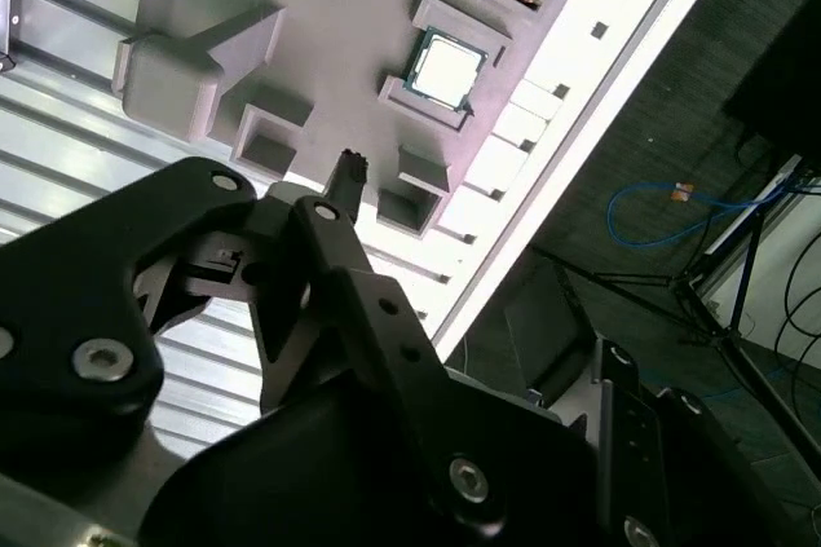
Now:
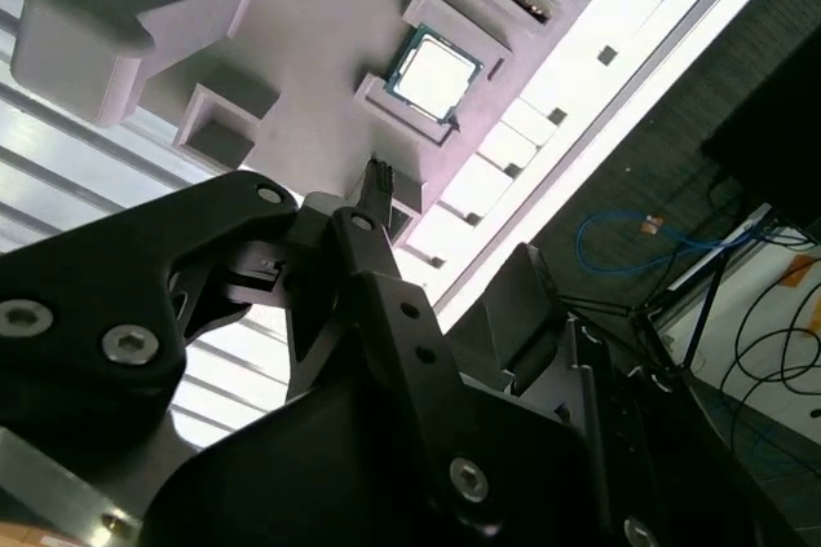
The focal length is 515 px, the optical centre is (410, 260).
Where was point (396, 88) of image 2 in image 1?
[414, 85]
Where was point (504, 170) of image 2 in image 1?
[520, 146]
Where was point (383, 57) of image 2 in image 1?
[399, 60]
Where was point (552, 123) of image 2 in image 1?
[558, 98]
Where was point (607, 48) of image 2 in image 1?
[598, 24]
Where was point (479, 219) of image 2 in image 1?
[502, 194]
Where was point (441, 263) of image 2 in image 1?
[473, 239]
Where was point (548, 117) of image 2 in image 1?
[553, 92]
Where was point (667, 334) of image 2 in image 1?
[712, 299]
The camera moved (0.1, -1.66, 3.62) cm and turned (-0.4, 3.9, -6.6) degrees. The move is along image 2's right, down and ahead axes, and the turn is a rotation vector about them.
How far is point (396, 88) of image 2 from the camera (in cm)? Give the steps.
Same point in image 1: (414, 85)
Lens distortion: small
Corrected for the turn = (414, 85) rotated by (0.4, -3.9, 6.6) degrees = (399, 81)
Shift in y = 81 - 88 = -7 px, too small to triangulate
Estimated depth ~ 26.3 cm
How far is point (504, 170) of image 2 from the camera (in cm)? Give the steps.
Same point in image 1: (520, 146)
Lens distortion: small
Corrected for the turn = (520, 146) rotated by (0.4, -3.9, 6.6) degrees = (496, 155)
Shift in y = 155 - 170 = -15 px
Pixels from centre = 155 - 260 = -105 px
Depth = (focal length * move down - pixels from centre * move ahead) / shift = (515 * (-1.66) - (-105) * 3.62) / (-15) = (-854.9 - (-380.1)) / (-15) = -474.8 / (-15) = 31.7 cm
